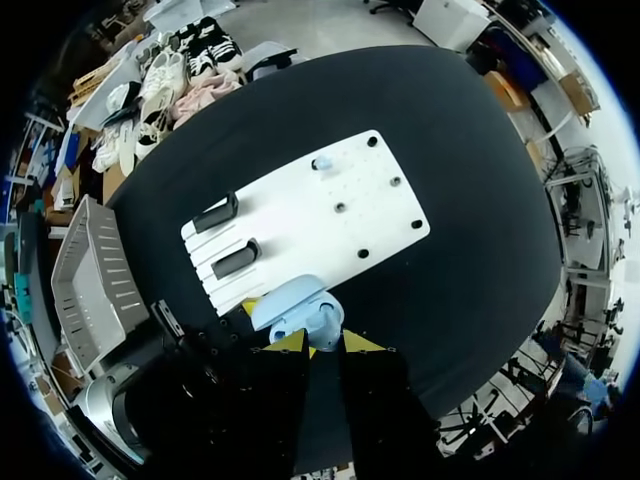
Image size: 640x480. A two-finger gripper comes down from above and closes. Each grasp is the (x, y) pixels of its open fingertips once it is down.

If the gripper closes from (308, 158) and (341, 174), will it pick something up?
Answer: Yes

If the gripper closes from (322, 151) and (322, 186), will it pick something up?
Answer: Yes

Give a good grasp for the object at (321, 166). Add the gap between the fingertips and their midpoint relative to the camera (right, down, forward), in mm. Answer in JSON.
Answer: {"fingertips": [[306, 167], [339, 170]], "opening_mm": 39, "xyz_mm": [-2, -98, 237]}

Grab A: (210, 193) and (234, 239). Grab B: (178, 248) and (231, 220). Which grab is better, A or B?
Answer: A

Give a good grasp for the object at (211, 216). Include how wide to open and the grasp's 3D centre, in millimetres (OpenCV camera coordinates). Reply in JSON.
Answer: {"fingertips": [[216, 201], [228, 231]], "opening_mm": 43, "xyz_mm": [-125, -43, 233]}

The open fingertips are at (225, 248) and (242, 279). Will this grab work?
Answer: Yes

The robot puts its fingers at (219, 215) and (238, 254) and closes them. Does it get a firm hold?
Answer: No

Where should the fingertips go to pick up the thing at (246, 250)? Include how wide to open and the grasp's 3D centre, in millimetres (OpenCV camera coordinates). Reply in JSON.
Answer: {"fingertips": [[233, 243], [249, 275]], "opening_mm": 43, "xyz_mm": [-98, 10, 235]}

